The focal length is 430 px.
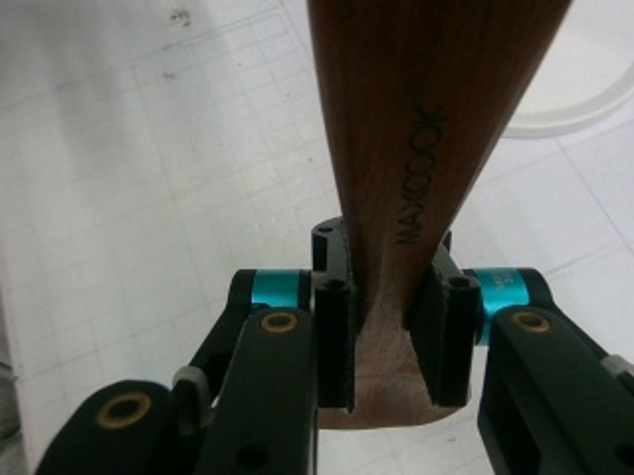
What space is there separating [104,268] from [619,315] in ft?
1.036

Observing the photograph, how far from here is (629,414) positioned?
4.7cm

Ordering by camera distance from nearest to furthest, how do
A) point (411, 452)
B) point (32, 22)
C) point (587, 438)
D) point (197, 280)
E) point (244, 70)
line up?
point (587, 438), point (411, 452), point (197, 280), point (244, 70), point (32, 22)

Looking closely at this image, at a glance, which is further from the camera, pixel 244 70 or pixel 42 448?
pixel 244 70

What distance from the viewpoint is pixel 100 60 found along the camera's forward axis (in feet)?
1.096

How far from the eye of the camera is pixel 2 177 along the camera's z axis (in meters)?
0.309

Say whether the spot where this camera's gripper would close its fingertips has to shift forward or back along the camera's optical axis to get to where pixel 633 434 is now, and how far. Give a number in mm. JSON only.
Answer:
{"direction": "back", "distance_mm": 67}

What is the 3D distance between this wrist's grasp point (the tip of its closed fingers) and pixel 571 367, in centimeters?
6.1

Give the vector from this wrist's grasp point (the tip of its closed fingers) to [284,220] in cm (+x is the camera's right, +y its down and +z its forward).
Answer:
(-3.4, -1.7, 16.8)

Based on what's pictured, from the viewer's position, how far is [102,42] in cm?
33.9

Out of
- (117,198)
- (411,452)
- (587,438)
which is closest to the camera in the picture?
(587,438)

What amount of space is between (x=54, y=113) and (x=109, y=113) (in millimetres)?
43

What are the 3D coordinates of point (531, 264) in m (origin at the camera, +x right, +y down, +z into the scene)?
(0.131, 0.016, 0.257)

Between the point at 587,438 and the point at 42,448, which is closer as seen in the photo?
the point at 587,438

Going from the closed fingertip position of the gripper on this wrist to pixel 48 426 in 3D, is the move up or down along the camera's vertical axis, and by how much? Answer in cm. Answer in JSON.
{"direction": "down", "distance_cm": 10.3}

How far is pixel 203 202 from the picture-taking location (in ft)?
0.947

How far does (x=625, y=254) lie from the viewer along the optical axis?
0.831ft

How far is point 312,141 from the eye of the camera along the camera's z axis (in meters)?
0.296

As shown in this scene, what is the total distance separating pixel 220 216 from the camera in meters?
0.284

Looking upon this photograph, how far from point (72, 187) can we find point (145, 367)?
0.450ft

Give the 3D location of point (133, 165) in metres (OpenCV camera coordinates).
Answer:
(-0.127, -0.050, 0.302)

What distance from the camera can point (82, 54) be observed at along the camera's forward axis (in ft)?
1.106

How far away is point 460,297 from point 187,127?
0.911 feet

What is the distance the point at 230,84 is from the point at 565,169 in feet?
0.784

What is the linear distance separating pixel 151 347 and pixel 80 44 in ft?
0.806

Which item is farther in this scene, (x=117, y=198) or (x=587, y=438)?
(x=117, y=198)

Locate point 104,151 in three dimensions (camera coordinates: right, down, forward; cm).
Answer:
(-15.0, -6.1, 30.8)
